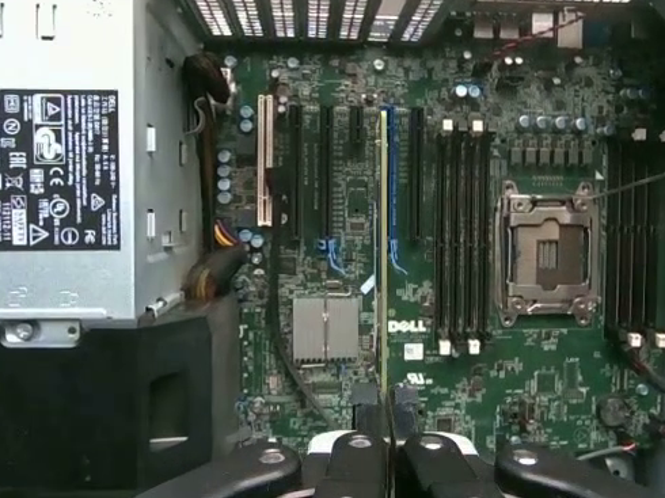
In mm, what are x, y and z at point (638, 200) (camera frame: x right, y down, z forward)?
(221, -35, 374)

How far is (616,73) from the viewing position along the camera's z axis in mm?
368

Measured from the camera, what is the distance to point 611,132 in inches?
14.41

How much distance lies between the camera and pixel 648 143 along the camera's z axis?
0.37 meters

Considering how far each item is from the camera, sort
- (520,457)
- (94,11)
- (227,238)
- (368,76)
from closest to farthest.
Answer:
(520,457), (94,11), (227,238), (368,76)

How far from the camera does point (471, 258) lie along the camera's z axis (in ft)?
1.21

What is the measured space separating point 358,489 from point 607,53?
383mm

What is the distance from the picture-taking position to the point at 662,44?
14.51 inches

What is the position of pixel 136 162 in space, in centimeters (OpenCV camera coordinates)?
(-8.0, -3.6, 22.0)

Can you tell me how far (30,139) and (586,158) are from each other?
13.23 inches

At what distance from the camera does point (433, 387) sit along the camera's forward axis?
1.241 feet

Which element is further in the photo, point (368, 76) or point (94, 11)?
point (368, 76)

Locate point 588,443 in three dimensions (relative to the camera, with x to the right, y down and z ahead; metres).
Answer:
(0.187, 0.142, 0.387)

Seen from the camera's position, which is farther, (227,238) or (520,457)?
(227,238)

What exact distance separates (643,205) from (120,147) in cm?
34.9

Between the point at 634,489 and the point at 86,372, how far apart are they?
0.20 metres

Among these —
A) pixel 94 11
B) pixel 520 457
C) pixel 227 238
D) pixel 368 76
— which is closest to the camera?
pixel 520 457

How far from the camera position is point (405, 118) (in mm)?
365

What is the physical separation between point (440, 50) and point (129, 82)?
8.93 inches

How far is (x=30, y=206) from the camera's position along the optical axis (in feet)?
0.71

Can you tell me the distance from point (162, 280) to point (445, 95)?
8.93 inches

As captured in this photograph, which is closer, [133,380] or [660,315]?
[133,380]

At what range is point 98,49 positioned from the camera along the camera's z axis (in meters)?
0.21
